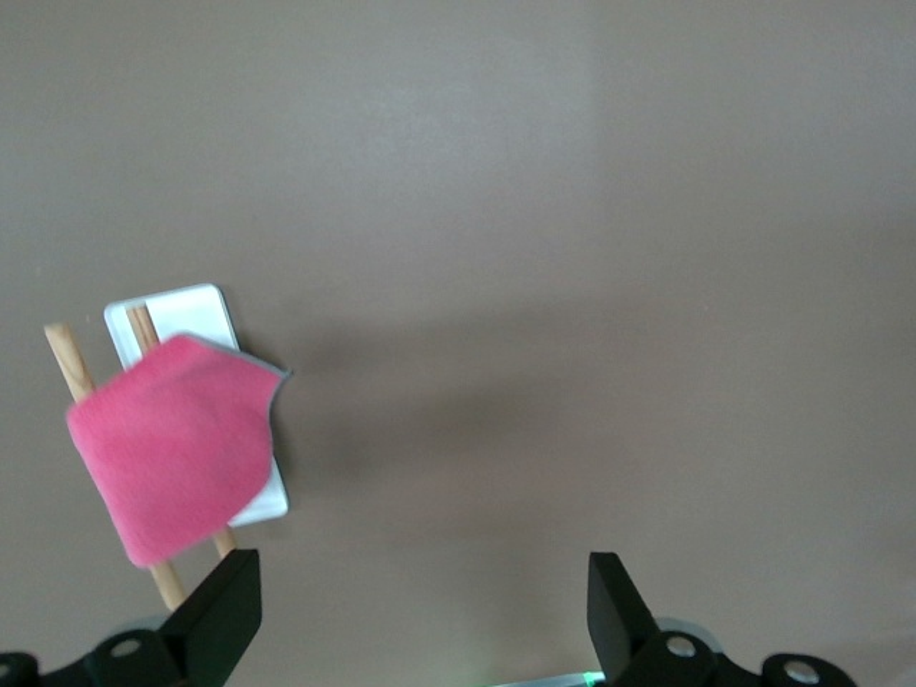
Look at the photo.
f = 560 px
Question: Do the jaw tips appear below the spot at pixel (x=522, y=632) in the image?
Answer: No.

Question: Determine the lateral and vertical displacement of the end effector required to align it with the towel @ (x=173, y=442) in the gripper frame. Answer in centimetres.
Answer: It's 21.8cm to the left and 3.5cm down in the gripper's frame.

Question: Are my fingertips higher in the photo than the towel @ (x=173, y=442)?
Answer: No.

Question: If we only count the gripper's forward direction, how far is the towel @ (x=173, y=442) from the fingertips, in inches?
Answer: It's 10.6in.

